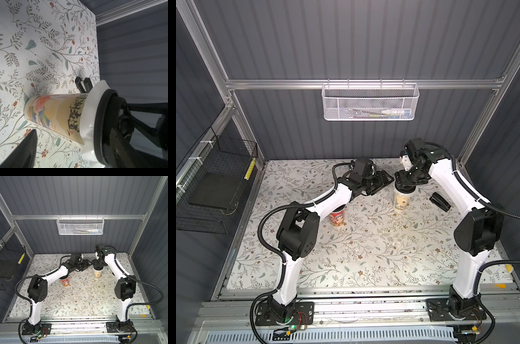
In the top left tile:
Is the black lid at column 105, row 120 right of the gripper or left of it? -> right
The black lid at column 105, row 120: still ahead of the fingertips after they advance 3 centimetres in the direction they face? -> no
